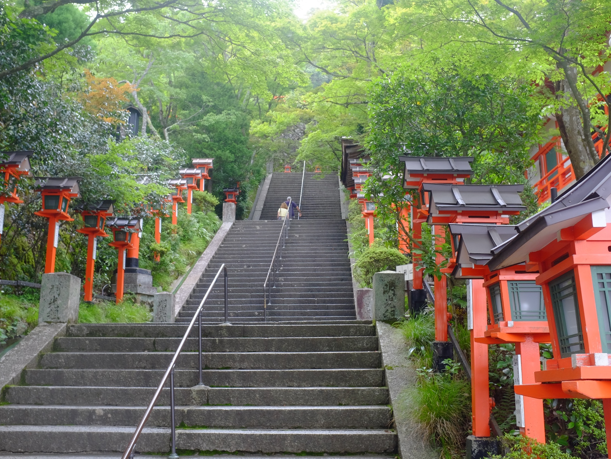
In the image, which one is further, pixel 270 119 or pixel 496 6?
pixel 270 119

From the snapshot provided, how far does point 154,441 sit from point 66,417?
112 centimetres

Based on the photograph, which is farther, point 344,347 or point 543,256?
point 344,347

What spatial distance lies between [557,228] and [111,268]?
38.4 ft

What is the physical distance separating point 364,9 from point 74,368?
37.0ft

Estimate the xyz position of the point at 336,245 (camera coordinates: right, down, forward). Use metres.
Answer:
(0.95, 0.49, 16.17)

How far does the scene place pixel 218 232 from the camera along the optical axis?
17.8 meters

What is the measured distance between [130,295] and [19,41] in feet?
19.1

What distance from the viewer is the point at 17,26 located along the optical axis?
8.12 metres

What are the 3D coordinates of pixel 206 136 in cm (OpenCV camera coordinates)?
(-435, -410, 2290)

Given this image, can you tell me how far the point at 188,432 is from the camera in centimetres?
485

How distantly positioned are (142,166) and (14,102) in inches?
147

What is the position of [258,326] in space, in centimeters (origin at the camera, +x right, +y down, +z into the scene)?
(-63, 129, 690)

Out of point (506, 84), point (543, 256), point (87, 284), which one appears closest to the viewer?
point (543, 256)

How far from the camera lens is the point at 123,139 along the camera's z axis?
13.8 meters

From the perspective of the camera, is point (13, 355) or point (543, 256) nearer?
point (543, 256)

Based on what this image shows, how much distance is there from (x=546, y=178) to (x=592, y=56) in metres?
8.32

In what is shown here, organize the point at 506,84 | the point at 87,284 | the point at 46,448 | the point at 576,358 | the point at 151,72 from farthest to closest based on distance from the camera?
1. the point at 151,72
2. the point at 87,284
3. the point at 506,84
4. the point at 46,448
5. the point at 576,358

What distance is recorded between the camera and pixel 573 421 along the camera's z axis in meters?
4.41

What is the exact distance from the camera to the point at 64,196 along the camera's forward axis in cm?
865

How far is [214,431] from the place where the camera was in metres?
4.85

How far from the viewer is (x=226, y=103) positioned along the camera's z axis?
24134 mm

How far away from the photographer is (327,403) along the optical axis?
214 inches
